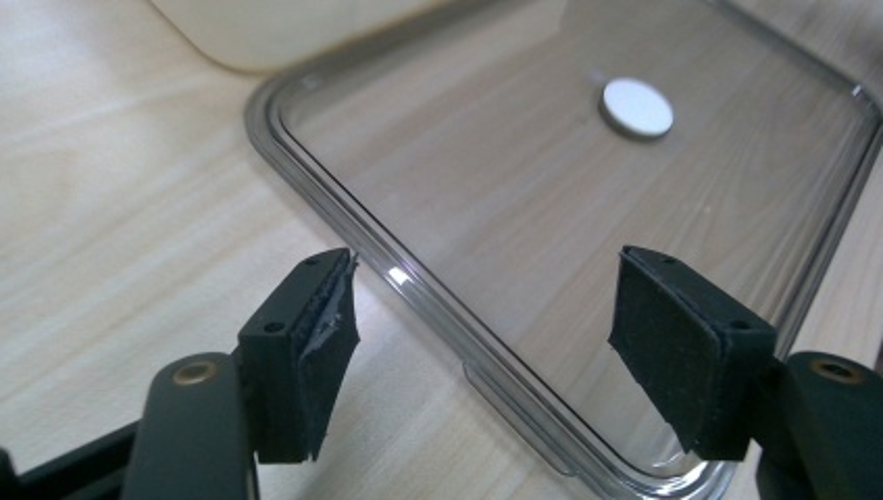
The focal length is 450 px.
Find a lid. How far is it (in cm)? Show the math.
Pixel: (436, 132)
Edge pixels: (344, 48), (794, 333)
Size in the image = √((794 − 344)² + (333 − 48)²) = 533 px
True size ≈ 22.2 cm
Distance from the camera = focal length × true size ÷ size in the image = 450 × 22.2 ÷ 533 = 18.7 cm
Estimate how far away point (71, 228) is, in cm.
13.8
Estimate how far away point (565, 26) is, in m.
0.245
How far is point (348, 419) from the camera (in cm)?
12.9
